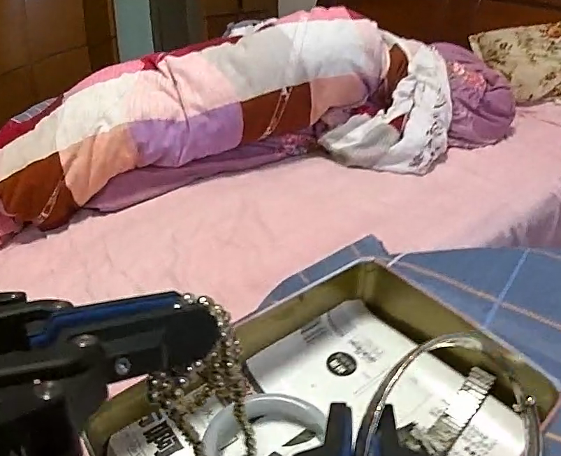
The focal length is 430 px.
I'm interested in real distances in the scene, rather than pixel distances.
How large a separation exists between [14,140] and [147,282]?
0.567m

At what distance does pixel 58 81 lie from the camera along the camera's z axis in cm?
235.5

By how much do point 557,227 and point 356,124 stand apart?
0.528 m

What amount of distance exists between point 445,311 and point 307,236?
0.453 m

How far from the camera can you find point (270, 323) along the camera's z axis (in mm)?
239

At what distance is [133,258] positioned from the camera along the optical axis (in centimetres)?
68.1

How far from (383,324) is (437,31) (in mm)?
1934

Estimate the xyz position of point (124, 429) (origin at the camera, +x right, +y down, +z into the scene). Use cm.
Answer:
(-8.7, 10.1, 19.9)

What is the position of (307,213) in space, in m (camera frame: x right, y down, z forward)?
(0.046, -0.025, 0.743)

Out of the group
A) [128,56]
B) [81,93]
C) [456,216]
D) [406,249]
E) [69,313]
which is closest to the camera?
[69,313]

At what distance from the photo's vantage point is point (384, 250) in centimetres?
59.1

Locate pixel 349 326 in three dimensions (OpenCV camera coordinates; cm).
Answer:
(4.5, 6.5, 27.4)

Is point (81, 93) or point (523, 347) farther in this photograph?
point (81, 93)

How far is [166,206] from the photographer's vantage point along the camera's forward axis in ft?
2.709

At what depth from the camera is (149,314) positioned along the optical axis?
12.9 centimetres

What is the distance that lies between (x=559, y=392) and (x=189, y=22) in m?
3.138

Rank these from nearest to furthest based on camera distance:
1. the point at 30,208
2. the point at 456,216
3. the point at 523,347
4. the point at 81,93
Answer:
1. the point at 523,347
2. the point at 456,216
3. the point at 30,208
4. the point at 81,93

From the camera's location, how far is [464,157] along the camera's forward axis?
37.70 inches

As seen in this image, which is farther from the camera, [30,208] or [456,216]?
[30,208]

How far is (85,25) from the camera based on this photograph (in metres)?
2.317

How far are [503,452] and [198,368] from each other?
16.7cm

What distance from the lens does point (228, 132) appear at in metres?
0.867

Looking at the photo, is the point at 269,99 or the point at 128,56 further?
the point at 128,56
